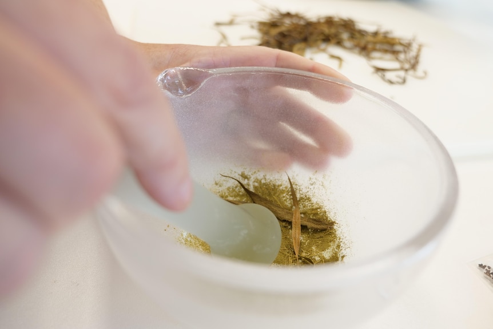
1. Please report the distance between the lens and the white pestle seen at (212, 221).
Around 23.2 cm.
